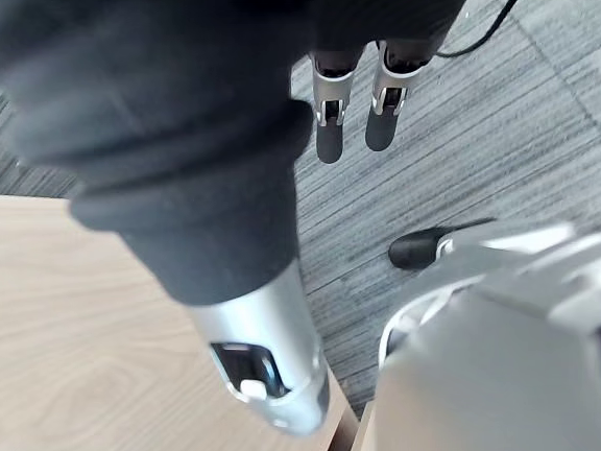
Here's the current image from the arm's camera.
[request] Say whether point x=233, y=304 sits closer to the lens than point x=377, y=343 does.
a: Yes
b: No
[reply] a
[request] Depth estimate for point x=264, y=132, please.
a: 10.0 centimetres
b: 1.5 centimetres
c: 5.3 centimetres
d: 2.8 centimetres
[reply] c
[request] Need to know how much deeper point x=330, y=290 is than point x=268, y=240.
a: 115.2 centimetres
b: 227.8 centimetres
c: 58.3 centimetres
[reply] c
[request] Of point x=119, y=52 and point x=571, y=351, which is a longer way from the camera?
a: point x=119, y=52
b: point x=571, y=351
[reply] b
[request] Find the distance between point x=330, y=290 and point x=233, y=304.
a: 275.7 centimetres
b: 59.9 centimetres
c: 99.7 centimetres
d: 165.8 centimetres
[reply] b
